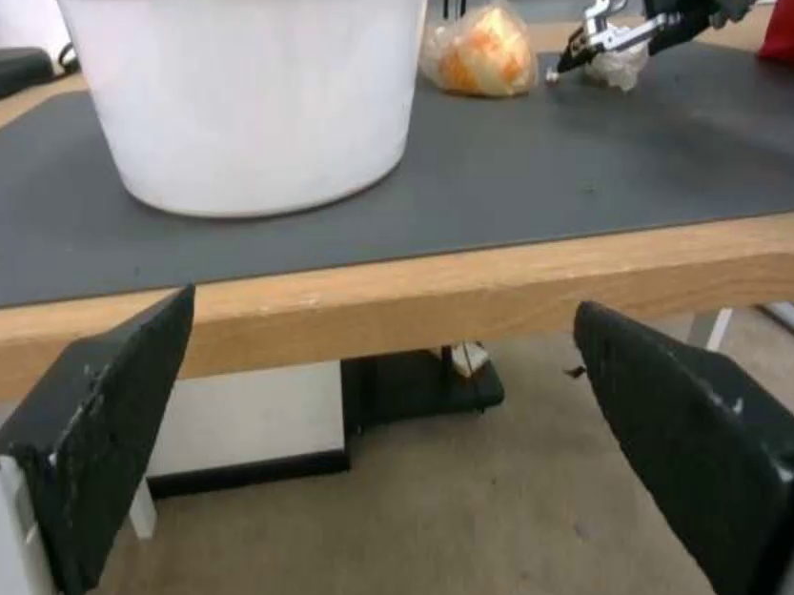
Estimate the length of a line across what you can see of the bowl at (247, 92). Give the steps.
True size ≈ 18.0 cm
Opposite edges: (90, 92), (414, 92)
Size in the image = 414 − 90 = 324 px
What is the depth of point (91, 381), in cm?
8.3
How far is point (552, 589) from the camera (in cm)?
91.7
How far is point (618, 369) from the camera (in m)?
0.10
